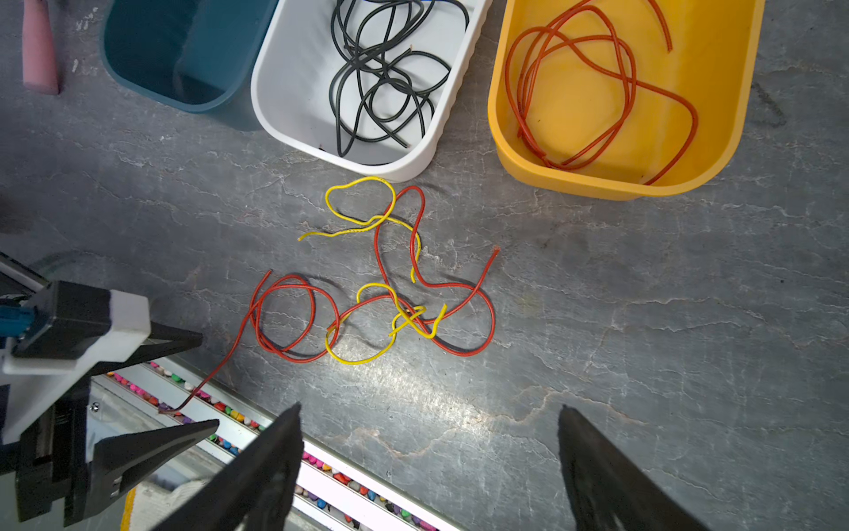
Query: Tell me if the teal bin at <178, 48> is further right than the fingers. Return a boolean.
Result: False
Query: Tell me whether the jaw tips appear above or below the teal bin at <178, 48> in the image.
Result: The jaw tips appear below the teal bin at <178, 48> in the image.
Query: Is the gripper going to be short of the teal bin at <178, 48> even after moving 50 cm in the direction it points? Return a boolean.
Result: False
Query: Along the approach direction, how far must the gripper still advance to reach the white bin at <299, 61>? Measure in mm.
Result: Approx. 264 mm.
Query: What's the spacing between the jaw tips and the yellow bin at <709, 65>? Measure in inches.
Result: 12 in in a straight line.
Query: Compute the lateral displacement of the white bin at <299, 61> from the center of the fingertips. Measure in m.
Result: 0.12 m to the left or so.
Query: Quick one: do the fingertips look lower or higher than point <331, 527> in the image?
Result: In the image, the fingertips appear higher than point <331, 527>.
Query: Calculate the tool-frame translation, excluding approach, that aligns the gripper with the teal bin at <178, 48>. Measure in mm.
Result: It's 271 mm to the left and 130 mm up.
